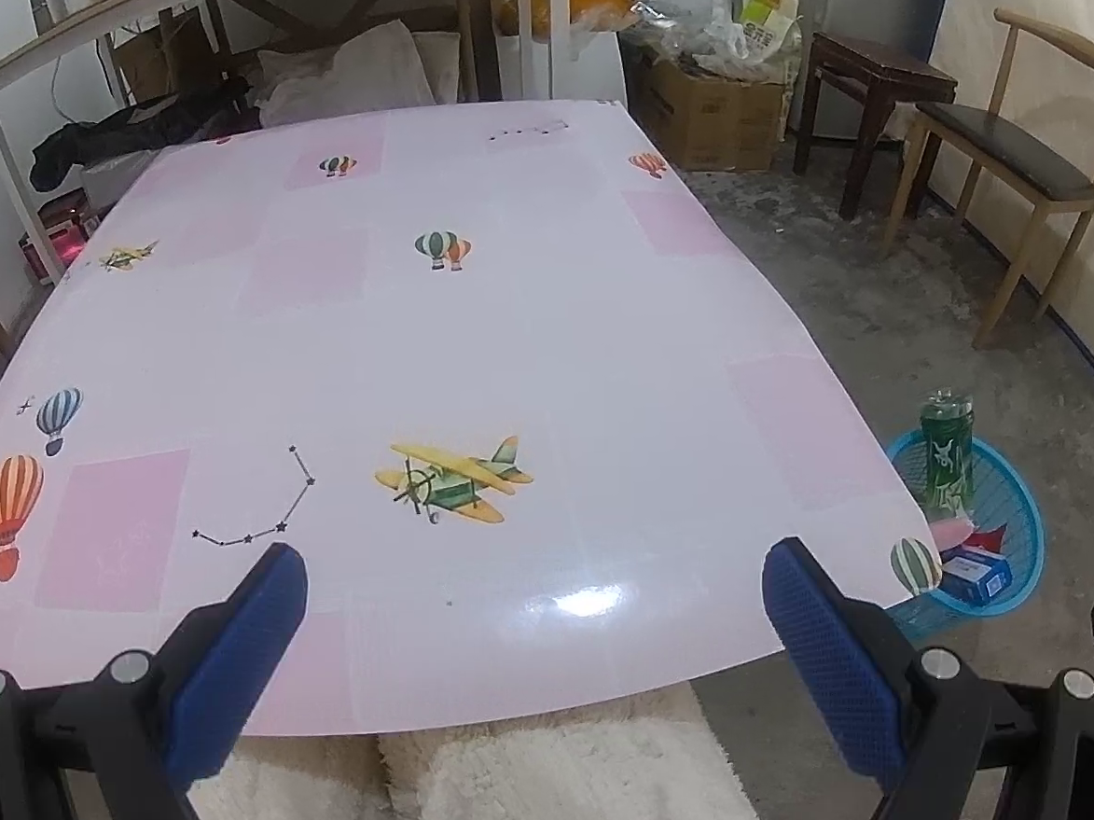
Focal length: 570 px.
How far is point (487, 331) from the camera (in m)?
0.327
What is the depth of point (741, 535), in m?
0.231
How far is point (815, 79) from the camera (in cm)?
127.6
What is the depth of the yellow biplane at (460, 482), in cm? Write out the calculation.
Actual size ~ 6.8 cm
Edges: (385, 487), (532, 478)
Apparent size = sqrt((532 - 385)**2 + (487 - 478)**2) = 147 px
Distance from the camera = focal length * actual size / apparent size = 570 * 6.8 / 147 = 26.4 cm
